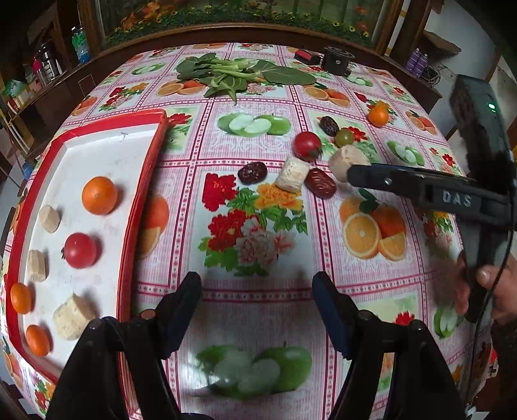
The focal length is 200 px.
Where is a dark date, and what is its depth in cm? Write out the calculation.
Position in the image: (318, 181)
Edge pixels: (312, 192), (328, 175)
Size in pixels = sqrt((328 - 312)^2 + (192 - 175)^2) = 23 px
Actual size ≈ 2.1 cm
Depth = focal length * actual size / size in pixels = 200 * 2.1 / 23 = 18.3 cm
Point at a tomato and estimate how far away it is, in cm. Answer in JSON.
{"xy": [307, 143], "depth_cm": 17.3}
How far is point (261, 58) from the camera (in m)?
0.324
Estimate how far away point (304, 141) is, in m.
0.174
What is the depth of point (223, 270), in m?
0.145
